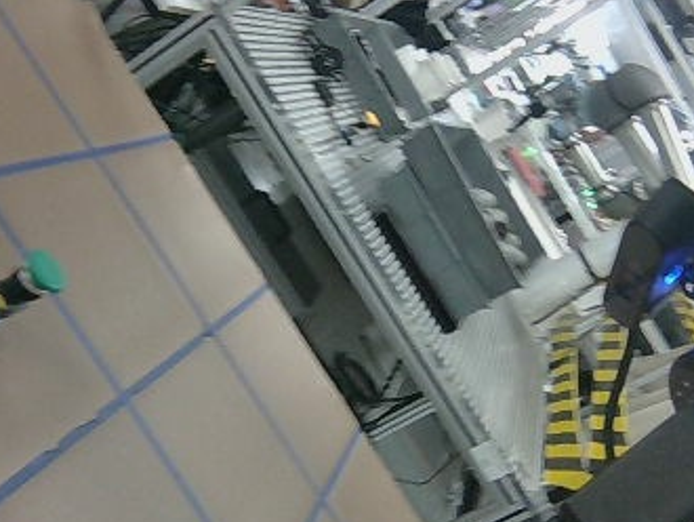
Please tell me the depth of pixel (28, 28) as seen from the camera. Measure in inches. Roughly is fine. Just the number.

44

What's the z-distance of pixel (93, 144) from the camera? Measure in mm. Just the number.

1119

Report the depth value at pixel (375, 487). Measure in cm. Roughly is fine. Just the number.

132

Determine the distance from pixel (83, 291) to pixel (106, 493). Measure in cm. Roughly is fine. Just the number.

21

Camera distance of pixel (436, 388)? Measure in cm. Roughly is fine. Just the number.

186

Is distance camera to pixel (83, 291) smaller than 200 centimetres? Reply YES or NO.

YES.

